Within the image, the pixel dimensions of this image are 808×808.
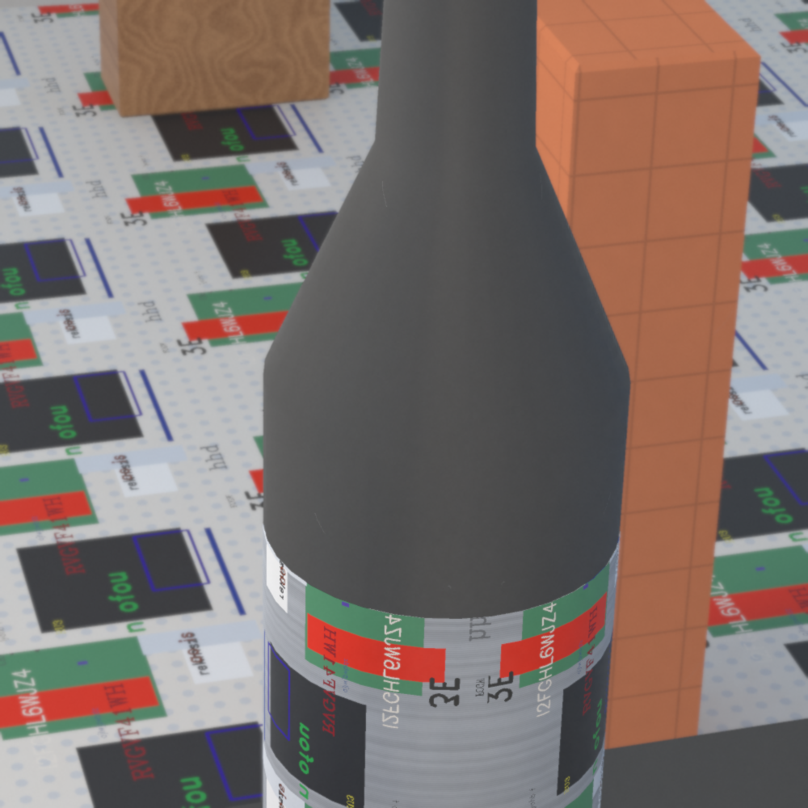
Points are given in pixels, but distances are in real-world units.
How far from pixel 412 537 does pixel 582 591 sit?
0.04m

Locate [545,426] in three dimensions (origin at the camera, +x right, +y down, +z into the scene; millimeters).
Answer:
(28, 4, 547)

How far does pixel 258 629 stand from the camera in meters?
2.26

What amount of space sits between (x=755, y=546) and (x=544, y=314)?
73.71 inches

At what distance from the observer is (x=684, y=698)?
2.06m

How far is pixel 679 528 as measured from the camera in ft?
6.50

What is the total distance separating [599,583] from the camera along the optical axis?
0.58 meters

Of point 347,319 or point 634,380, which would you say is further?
point 634,380

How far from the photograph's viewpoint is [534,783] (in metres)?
0.59

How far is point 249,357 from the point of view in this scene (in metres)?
2.67

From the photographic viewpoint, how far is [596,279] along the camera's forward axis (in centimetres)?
186.0

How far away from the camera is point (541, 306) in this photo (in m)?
0.55

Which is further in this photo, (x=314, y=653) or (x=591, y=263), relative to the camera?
(x=591, y=263)

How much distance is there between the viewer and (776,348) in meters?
2.71

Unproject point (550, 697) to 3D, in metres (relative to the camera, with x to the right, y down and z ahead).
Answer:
(0.031, 0.061, 0.579)

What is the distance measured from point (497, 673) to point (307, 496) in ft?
0.18

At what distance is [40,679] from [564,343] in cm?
169.2

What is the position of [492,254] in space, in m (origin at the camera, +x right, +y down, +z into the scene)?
(0.017, -0.029, 0.539)

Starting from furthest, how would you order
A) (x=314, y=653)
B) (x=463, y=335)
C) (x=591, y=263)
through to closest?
1. (x=591, y=263)
2. (x=314, y=653)
3. (x=463, y=335)

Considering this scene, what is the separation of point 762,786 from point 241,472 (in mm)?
1736

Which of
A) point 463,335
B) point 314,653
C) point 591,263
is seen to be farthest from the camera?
point 591,263

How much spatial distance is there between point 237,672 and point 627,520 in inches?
15.81

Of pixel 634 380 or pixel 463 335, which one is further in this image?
pixel 634 380
